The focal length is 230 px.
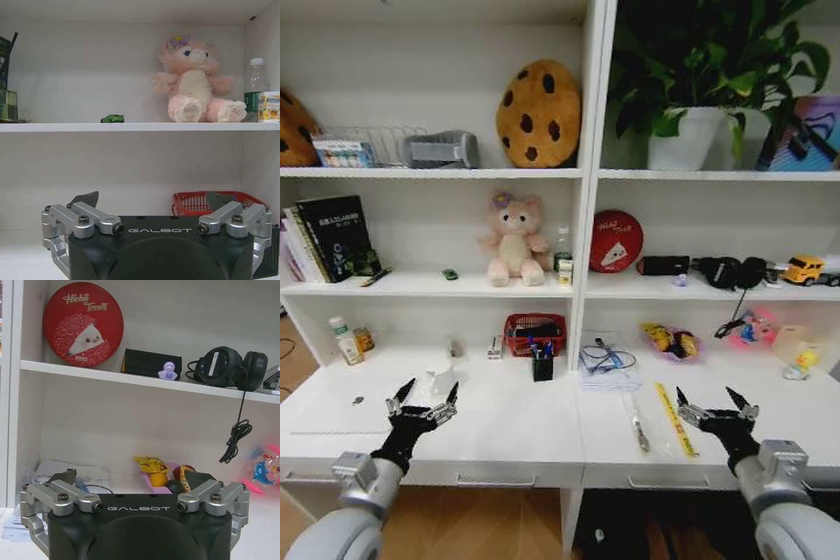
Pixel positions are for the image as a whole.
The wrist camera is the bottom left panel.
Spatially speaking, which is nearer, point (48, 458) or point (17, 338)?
point (17, 338)

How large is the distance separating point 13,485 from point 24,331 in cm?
34.7

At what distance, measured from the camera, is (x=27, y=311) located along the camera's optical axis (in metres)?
0.46

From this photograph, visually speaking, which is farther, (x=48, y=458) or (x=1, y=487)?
(x=48, y=458)

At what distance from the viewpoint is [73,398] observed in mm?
725

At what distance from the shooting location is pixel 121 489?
0.70 metres

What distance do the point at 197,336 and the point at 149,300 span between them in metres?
0.19

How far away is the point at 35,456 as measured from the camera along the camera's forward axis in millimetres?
681

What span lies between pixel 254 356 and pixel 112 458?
1.707ft

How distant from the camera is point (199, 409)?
0.81 m

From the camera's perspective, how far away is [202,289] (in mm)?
718

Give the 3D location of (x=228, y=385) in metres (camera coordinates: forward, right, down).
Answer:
(0.571, 0.214, -0.084)

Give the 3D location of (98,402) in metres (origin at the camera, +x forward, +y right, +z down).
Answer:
(0.743, -0.138, -0.056)

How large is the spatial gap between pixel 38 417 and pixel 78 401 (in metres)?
0.13

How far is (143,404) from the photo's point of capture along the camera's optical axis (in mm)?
771

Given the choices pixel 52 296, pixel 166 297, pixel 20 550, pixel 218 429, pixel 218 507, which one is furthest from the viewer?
pixel 218 429

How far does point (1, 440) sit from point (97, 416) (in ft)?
1.07

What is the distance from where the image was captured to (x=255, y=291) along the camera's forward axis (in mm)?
751

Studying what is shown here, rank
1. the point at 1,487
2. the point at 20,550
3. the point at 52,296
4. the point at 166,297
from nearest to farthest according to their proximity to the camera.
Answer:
the point at 20,550, the point at 1,487, the point at 52,296, the point at 166,297

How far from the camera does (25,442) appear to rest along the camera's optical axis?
1.818 ft

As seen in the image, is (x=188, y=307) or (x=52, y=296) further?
(x=188, y=307)

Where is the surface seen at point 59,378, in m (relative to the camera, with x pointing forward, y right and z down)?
(0.701, -0.253, -0.132)

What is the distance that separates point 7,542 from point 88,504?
0.42 m
